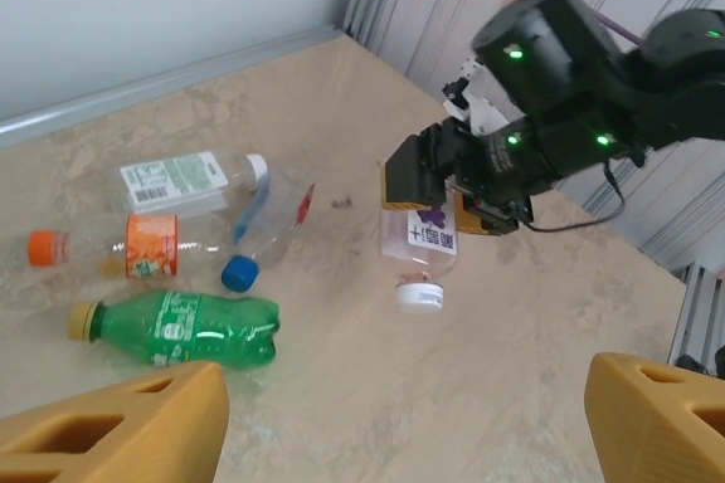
Project the centers of the white printed label at column 432, row 228 and the blue cap at column 239, row 274 onto the image's horizontal axis. Which end of the resulting interval, left or right, comes from the white printed label at column 432, row 228?
right
Viewing this image upside down (turned, not mirrored), which side of the white printed label at column 432, row 228 is the blue cap at column 239, row 274 on, left or right?
right
Is it untrue that the green bottle at column 164, row 327 is not right of the white cap at column 418, row 297?
no
After the wrist spins the camera 180 degrees about its viewing axis, where does the green bottle at column 164, row 327 appear, right or left?
right
After a quarter turn to the left, which edge would the orange label at column 152, row 234 be closer to, the top or bottom?
bottom
For 'the gripper does not have the orange label at column 152, row 234 on its ___ side' to be accurate in the camera view, which word goes in the blank, left or right?
right
